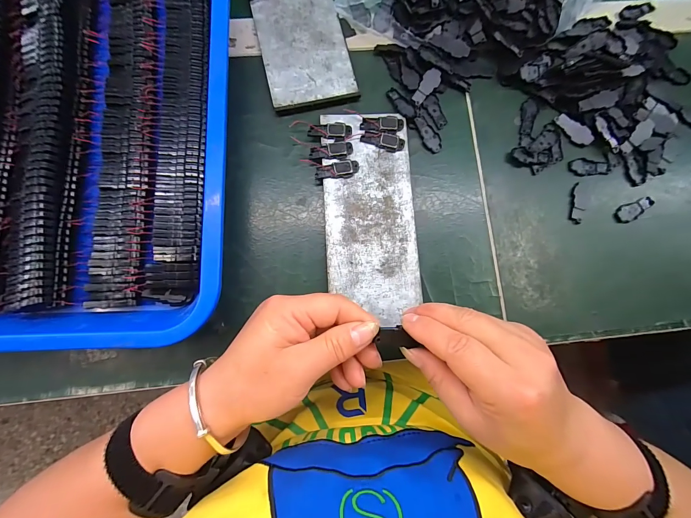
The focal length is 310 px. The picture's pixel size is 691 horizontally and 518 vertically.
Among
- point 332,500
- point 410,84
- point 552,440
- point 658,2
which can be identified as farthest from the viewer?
point 658,2

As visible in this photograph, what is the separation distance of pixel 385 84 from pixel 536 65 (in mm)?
149

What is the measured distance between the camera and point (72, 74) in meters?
0.26

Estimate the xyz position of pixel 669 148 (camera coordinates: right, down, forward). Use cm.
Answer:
(31.7, -10.8, 30.7)

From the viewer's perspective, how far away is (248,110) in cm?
29.4

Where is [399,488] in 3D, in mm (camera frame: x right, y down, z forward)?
(34, 148, 202)

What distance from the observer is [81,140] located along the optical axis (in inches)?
10.34

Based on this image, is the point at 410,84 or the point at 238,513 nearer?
the point at 238,513

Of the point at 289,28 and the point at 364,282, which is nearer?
the point at 364,282

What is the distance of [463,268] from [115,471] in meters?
0.29

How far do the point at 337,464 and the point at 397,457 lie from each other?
44 mm

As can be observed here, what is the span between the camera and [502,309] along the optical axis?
0.911ft

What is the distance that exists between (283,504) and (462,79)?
0.38 metres

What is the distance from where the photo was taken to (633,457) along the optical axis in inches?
7.98

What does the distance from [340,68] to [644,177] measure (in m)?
0.31

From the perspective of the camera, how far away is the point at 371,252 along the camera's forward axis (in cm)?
27.0

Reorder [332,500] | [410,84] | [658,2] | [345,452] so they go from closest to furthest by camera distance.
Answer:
[332,500], [345,452], [410,84], [658,2]

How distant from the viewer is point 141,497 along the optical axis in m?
0.19

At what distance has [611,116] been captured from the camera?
30.0 cm

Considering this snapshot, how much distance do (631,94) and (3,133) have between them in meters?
0.56

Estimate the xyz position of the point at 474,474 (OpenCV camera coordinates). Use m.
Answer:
(0.085, 0.143, 0.208)

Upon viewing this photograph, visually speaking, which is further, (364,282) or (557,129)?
(557,129)

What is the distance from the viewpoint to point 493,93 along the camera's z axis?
31.0cm
